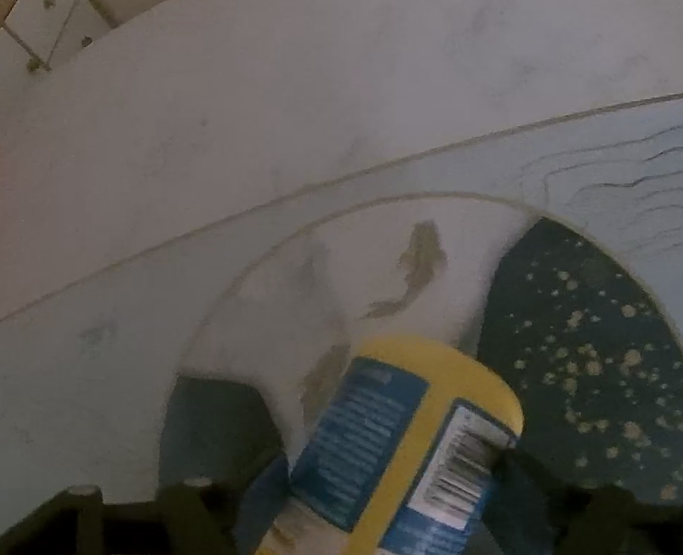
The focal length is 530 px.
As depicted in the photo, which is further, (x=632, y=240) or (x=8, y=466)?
(x=8, y=466)

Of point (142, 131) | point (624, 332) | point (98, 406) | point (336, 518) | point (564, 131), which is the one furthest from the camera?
point (142, 131)

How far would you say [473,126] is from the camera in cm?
25.4

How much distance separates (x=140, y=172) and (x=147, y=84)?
0.102 m

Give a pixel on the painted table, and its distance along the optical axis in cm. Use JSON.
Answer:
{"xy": [337, 63], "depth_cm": 31.2}

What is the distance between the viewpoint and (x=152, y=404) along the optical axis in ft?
0.830

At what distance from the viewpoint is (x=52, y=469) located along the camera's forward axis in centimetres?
26.3

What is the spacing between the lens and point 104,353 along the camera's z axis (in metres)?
0.281

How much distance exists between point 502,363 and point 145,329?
18.6cm

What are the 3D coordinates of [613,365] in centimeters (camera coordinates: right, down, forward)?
(10.4, 3.2, 18.2)

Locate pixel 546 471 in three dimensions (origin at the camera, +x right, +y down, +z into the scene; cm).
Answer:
(4.4, 4.1, 10.2)

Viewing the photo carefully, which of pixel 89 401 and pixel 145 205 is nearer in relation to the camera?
pixel 89 401

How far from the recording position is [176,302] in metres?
0.275

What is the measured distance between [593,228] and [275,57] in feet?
0.782

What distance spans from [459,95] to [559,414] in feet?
0.564

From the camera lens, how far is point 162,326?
27.1 cm

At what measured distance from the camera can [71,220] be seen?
35.0 centimetres

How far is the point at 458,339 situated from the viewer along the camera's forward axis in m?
0.210
